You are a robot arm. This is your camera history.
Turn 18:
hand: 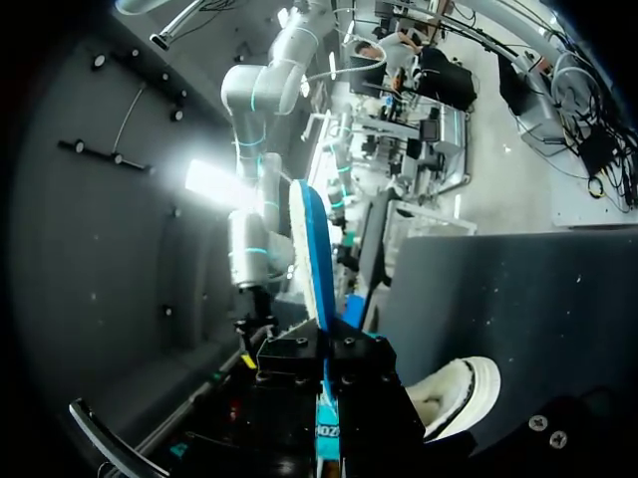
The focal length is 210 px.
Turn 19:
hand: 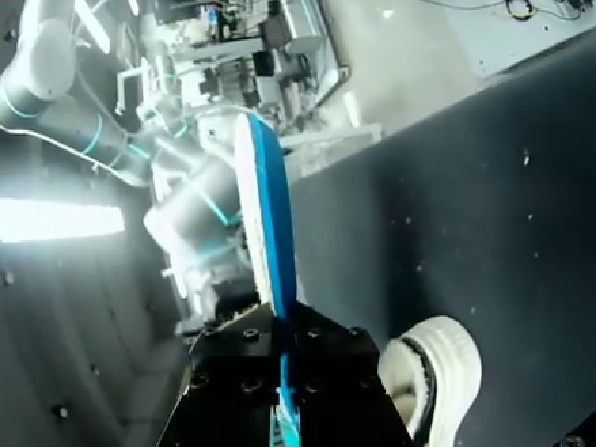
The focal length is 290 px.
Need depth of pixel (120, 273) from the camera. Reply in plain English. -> About 4.02 m from the camera.
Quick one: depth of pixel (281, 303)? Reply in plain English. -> Close to 0.10 m.
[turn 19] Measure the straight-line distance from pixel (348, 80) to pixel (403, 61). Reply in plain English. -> It's about 0.61 m.
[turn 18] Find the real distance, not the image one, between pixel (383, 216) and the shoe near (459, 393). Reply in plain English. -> Approximately 1.30 m.
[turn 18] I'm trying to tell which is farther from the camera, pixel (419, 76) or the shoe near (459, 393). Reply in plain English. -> Probably pixel (419, 76).
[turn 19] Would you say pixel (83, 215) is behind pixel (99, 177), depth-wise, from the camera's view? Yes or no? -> No.
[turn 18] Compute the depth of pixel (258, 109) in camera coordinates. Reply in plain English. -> It's 0.40 m away.
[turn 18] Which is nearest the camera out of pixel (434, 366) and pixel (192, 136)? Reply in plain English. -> pixel (434, 366)
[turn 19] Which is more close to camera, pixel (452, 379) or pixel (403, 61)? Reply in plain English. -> Pixel (452, 379), I think.
